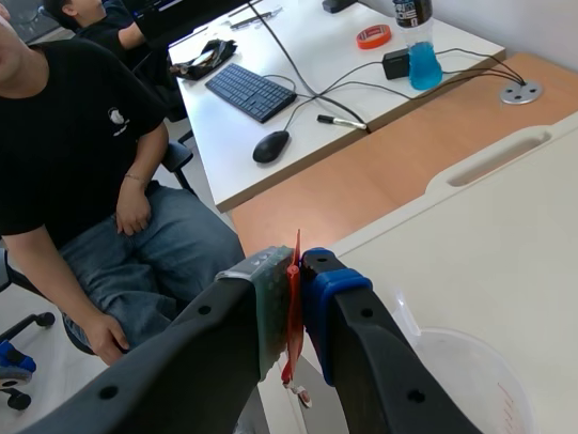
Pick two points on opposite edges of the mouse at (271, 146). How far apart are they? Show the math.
True span ≈ 9.7 cm
Edge pixels: (256, 162), (286, 131)
Span in the image = √((286 − 256)² + (162 − 131)²) = 43 px
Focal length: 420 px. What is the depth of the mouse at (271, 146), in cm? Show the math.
Depth = focal length × true span ÷ span in the image = 420 × 9.7 ÷ 43 = 94.7 cm
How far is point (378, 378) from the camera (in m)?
0.07
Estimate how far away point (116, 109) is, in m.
1.06
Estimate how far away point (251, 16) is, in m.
1.53
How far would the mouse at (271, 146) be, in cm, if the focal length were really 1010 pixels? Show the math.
Depth = focal length × true span ÷ span in the image = 1010 × 9.7 ÷ 43 = 227.8 cm
